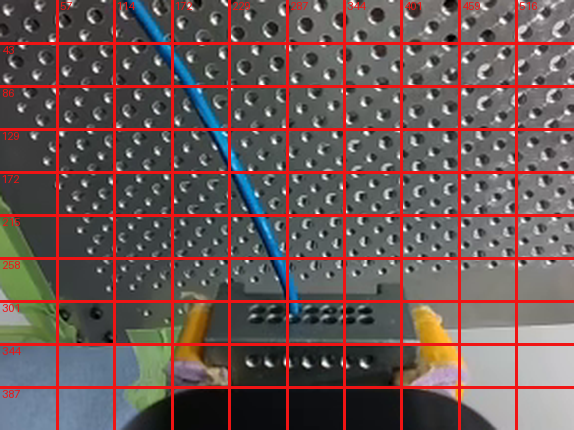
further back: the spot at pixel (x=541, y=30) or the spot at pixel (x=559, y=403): the spot at pixel (x=559, y=403)
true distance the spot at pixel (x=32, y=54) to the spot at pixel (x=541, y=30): 29.1 centimetres
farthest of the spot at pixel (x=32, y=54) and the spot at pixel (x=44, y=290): the spot at pixel (x=44, y=290)
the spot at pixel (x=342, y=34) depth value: 33.4 centimetres
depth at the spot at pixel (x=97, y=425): 64.5 centimetres
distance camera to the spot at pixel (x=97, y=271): 46.5 centimetres
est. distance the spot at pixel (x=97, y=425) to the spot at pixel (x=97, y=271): 26.5 centimetres
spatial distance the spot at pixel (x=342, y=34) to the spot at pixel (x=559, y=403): 46.5 centimetres
